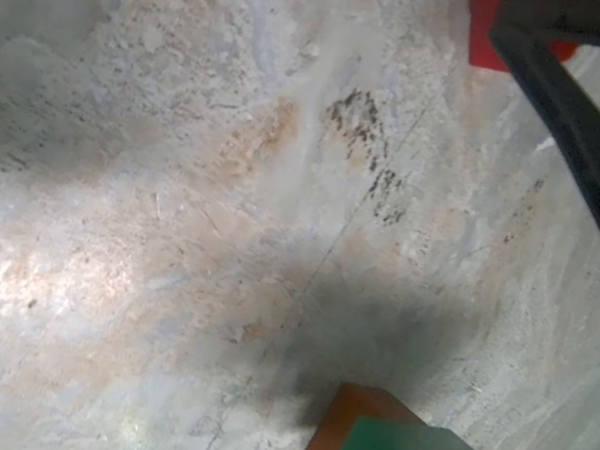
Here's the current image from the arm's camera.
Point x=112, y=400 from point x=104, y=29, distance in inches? 3.8 inches
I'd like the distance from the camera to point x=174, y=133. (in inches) 5.0 inches
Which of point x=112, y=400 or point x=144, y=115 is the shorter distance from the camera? point x=144, y=115
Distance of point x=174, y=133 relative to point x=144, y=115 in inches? 0.4 inches
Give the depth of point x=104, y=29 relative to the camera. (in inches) 4.1 inches
